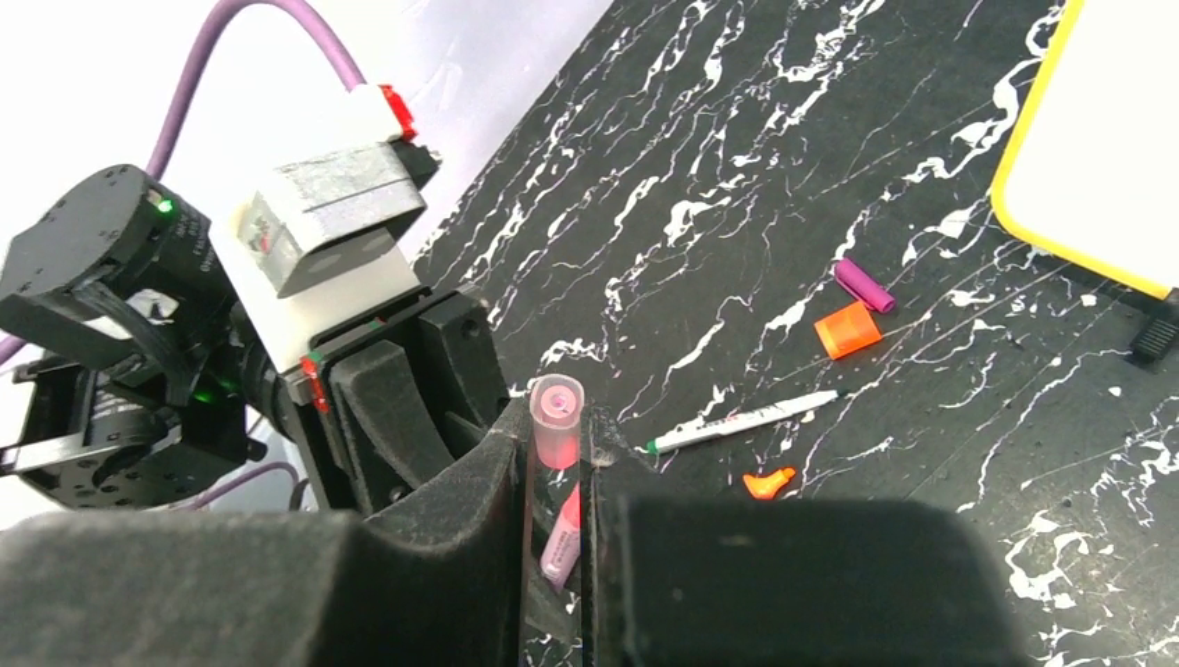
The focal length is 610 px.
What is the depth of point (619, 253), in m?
0.498
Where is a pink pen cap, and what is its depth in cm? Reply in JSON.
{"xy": [556, 421], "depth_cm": 13.4}
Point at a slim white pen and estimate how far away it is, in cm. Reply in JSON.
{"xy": [744, 420], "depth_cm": 38.3}
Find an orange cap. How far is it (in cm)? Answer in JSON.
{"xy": [847, 331], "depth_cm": 35.9}
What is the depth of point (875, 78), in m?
0.417
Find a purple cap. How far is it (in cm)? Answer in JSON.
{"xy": [864, 285], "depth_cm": 36.5}
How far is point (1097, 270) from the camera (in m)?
0.289
